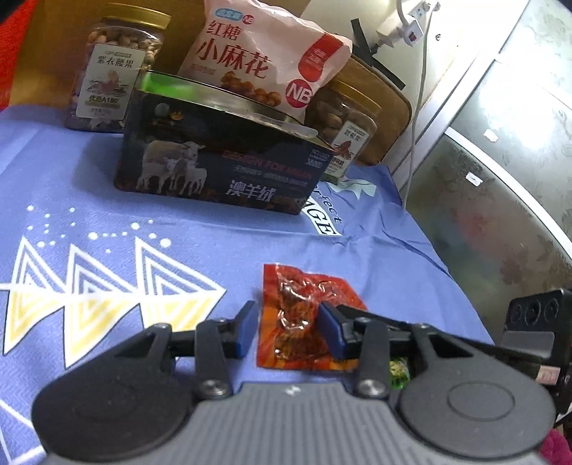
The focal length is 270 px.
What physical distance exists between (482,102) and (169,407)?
751mm

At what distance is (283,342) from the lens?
149mm

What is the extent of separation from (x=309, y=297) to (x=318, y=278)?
2.5 centimetres

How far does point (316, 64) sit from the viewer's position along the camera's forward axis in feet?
1.100

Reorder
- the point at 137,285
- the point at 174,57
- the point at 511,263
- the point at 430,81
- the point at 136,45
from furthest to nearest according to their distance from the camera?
the point at 430,81 > the point at 511,263 > the point at 174,57 > the point at 136,45 > the point at 137,285

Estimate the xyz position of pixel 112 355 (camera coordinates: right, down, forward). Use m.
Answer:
(-0.057, 0.034, 0.065)

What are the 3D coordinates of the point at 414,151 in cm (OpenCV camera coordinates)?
(30.8, -24.1, 60.0)

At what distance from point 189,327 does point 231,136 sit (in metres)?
0.151

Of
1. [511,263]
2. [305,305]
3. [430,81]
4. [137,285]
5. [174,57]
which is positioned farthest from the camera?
[430,81]

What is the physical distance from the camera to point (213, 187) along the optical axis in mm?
232

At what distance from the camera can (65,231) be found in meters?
0.123

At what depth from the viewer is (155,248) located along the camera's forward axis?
0.529 feet

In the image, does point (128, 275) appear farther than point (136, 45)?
No

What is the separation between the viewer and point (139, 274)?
142 millimetres

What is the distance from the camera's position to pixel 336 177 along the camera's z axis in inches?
18.39

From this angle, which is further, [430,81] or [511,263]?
[430,81]

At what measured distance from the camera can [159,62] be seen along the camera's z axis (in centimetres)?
27.1

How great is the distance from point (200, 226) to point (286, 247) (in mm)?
78

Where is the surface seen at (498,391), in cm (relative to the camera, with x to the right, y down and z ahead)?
(5.3, 3.8, 4.5)

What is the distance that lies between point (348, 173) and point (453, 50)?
0.478 m

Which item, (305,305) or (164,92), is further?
(164,92)

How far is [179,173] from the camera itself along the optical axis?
8.07 inches

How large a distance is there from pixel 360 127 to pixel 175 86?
294 millimetres
